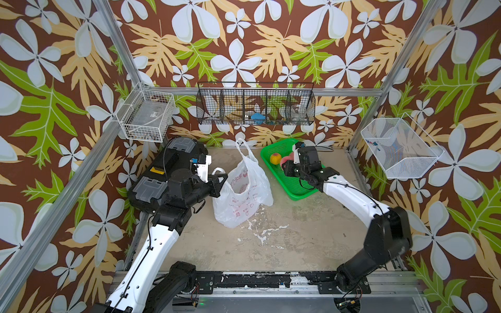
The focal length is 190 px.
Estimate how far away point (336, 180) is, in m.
0.594
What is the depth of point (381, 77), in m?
0.919
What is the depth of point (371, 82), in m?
0.934
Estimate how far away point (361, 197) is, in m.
0.521
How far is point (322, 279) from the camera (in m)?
0.763
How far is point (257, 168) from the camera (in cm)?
86.2
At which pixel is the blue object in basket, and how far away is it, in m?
(258, 118), 0.966 m
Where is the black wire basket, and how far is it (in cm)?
(232, 103), 98.7 cm
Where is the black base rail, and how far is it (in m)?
(325, 282), 0.755 m
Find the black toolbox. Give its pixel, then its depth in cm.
(181, 151), 96.9 cm
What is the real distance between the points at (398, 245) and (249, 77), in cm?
84.3
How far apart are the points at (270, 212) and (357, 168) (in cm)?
65.2
